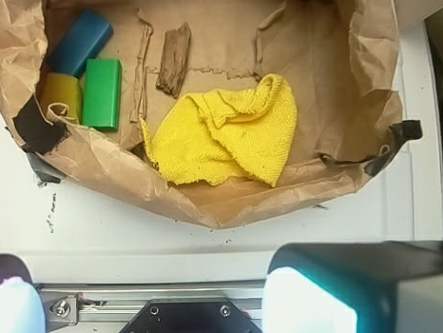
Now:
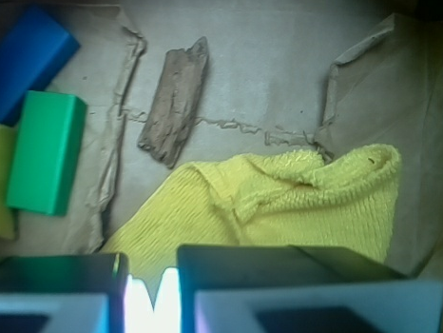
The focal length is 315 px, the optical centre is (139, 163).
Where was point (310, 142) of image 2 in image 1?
[251, 74]
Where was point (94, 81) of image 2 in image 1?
[124, 52]
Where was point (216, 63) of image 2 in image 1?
[194, 36]
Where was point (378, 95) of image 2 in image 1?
[285, 45]
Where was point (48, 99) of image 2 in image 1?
[100, 62]
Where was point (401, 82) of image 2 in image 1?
[296, 36]
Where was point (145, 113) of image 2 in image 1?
[157, 68]
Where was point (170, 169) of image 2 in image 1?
[176, 99]
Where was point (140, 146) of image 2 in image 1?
[157, 86]
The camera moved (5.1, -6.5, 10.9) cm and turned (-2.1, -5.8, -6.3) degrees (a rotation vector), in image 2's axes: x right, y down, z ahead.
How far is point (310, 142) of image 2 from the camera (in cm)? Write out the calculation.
Same point in image 1: (251, 74)
Lens distortion: small
Without the rotation = (251, 74) rotated by (2.1, 5.8, 6.3) degrees = (300, 73)
Parallax in y = 73 - 142 = -69 px
Pixels from centre = 73 - 163 = -90 px
Depth = (focal length × move down - pixels from centre × move ahead) / parallax = (315 × (-6.5) - (-90) × 10.9) / (-69) = (-2047.5 - (-981)) / (-69) = -1066.5 / (-69) = 15.5 cm
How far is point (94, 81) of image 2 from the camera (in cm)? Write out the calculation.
Same point in image 1: (124, 52)
Lens distortion: small
Without the rotation = (124, 52) rotated by (2.1, 5.8, 6.3) degrees = (169, 39)
Parallax in x = 169 - 94 = 75 px
Pixels from centre = 169 - 139 = 30 px
Depth = (focal length × move right - pixels from centre × move ahead) / parallax = (315 × 5.1 - 30 × 10.9) / 75 = (1606.5 - 327) / 75 = 1279.5 / 75 = 17.1 cm
